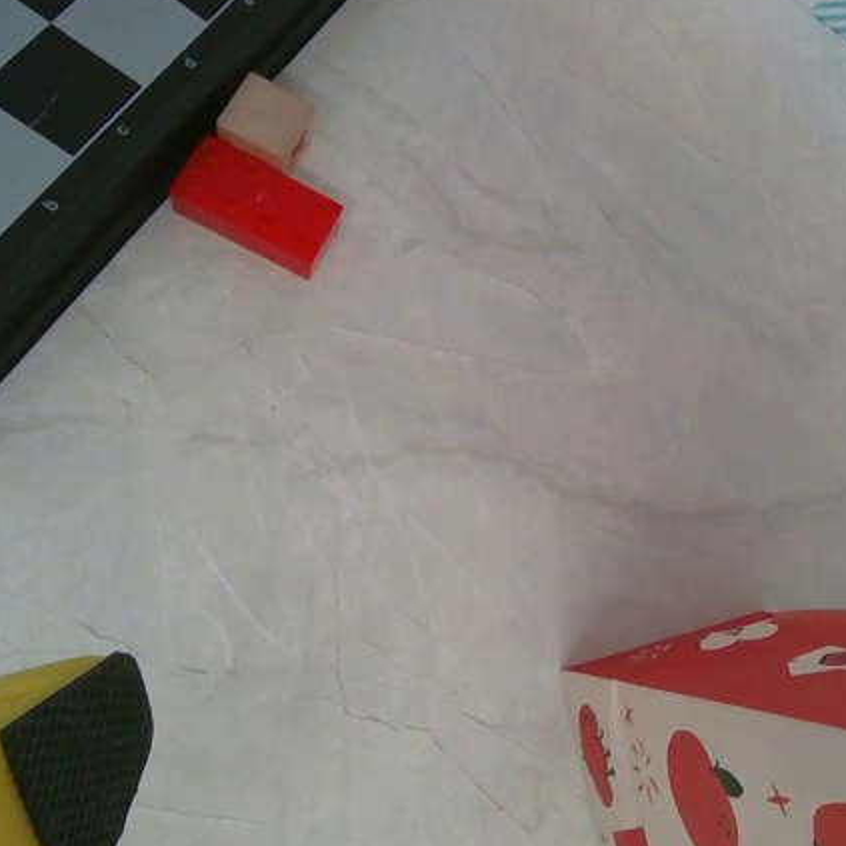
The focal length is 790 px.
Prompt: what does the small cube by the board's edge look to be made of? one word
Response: wood

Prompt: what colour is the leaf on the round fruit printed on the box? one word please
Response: green

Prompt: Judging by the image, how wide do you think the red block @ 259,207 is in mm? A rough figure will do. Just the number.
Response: 36

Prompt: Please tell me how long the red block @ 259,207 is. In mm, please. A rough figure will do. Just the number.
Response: 64

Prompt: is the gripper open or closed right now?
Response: can't tell for sure

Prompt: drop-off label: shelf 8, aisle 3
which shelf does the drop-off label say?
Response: shelf 8

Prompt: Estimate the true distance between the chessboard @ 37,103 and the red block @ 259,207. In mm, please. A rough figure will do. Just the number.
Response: 85

